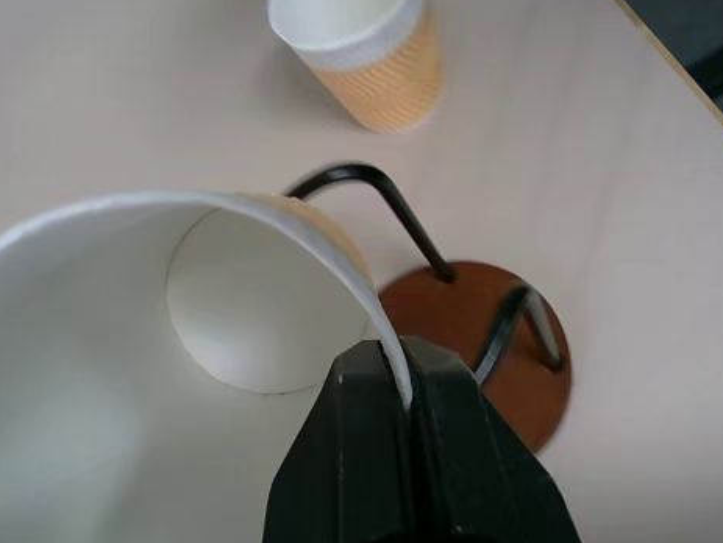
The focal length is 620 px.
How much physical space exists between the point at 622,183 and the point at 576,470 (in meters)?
0.13

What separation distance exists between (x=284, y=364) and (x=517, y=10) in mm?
273

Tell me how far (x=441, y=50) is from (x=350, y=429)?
318 millimetres

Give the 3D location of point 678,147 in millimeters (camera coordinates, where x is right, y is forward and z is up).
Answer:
(145, 294, 57)

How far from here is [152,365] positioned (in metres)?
0.14

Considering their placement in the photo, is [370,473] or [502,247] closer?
[370,473]

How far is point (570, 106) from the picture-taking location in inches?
12.49

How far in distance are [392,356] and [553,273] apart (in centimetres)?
22.7

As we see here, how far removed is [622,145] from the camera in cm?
30.2

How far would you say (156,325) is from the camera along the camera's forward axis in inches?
5.82

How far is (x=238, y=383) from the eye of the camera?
0.16m

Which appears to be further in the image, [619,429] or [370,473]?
[619,429]

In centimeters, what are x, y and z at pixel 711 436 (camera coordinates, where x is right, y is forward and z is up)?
(14.0, 25.1, -6.6)

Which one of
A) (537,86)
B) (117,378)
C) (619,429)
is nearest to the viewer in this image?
(117,378)

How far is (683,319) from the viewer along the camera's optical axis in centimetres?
26.8

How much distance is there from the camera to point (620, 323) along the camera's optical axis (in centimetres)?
27.5

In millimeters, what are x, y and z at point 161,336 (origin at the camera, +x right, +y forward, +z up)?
(-49, 149, -16)

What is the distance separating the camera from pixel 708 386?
10.10 inches

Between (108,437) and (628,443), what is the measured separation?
21.8 cm

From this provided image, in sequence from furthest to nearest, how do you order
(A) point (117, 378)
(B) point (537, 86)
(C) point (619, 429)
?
1. (B) point (537, 86)
2. (C) point (619, 429)
3. (A) point (117, 378)

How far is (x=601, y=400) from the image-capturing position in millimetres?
267

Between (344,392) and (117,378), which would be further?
(117,378)

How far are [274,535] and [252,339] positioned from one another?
0.10 metres
